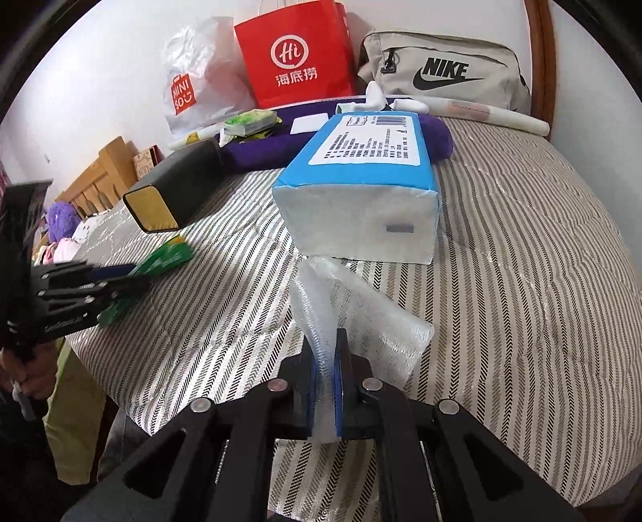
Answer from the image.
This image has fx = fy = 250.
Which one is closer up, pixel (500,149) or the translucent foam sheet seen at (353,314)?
The translucent foam sheet seen at (353,314).
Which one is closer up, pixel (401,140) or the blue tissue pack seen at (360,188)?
The blue tissue pack seen at (360,188).
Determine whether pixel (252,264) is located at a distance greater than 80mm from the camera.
Yes.
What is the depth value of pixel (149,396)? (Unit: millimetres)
Around 117mm.
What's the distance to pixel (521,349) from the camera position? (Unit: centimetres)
Around 9.9cm.
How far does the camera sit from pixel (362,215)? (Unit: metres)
Around 0.127m.
